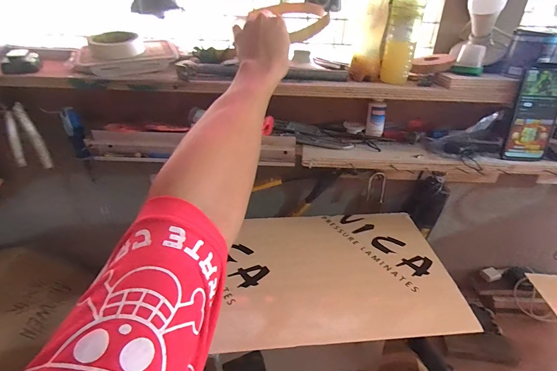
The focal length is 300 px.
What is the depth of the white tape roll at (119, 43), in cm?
57.8
